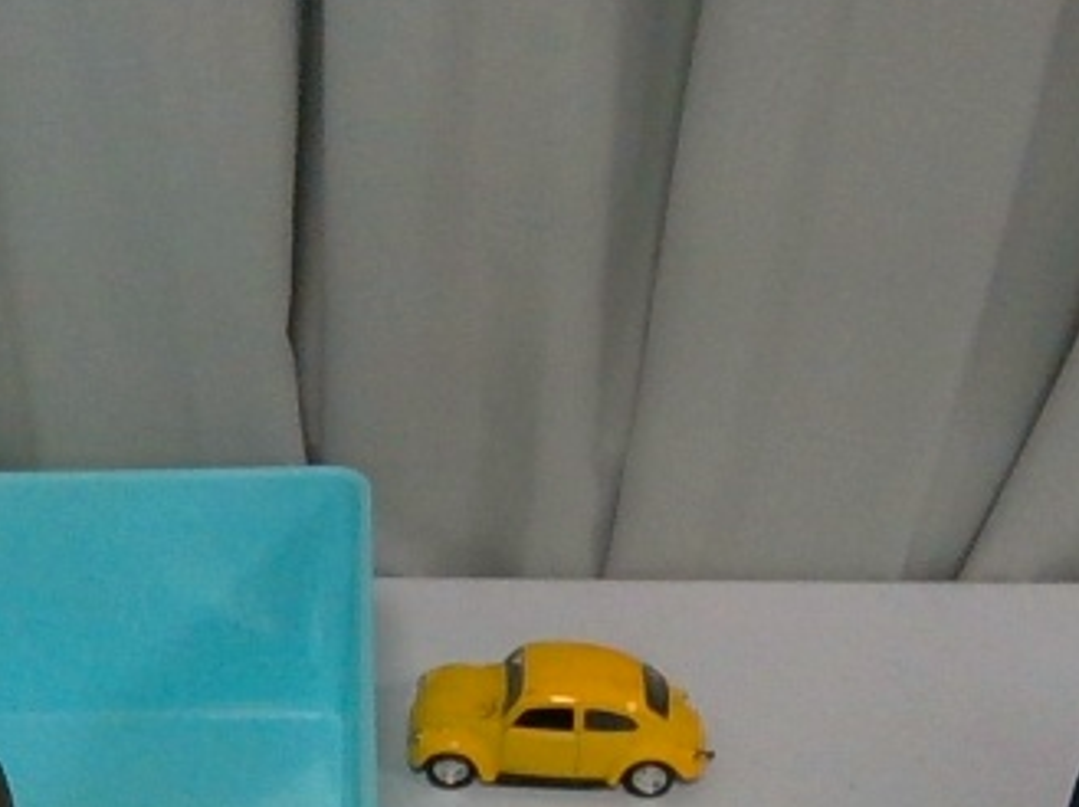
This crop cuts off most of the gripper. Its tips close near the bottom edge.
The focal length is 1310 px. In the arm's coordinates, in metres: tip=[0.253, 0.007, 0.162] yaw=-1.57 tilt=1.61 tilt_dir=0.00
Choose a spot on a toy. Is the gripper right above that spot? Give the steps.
Toy: at (575, 710)
Spot straight below the gripper: below the image
Offset right in the image ≈ 0.056 m
Offset up in the image ≈ 0.280 m
Image right, in the arm's axes = (cos(yaw), sin(yaw)) = (cos(-1.57), sin(-1.57)) = (0.001, -1.000)
Image up, in the arm's axes = (-sin(yaw), cos(yaw)) = (1.000, 0.001)
Move = offset right × image right + offset up × image up = 0.056 × (0.001, -1.000) + 0.280 × (1.000, 0.001) = (0.280, -0.056) m
New position = tip + move = (0.253, 0.007) + (0.280, -0.056) = (0.533, -0.049) m
Length of the move = √(0.280² + (-0.056)²) = 0.286 m
Lined up (within 0.02 m)? 0.286 ≥ 0.02, so no
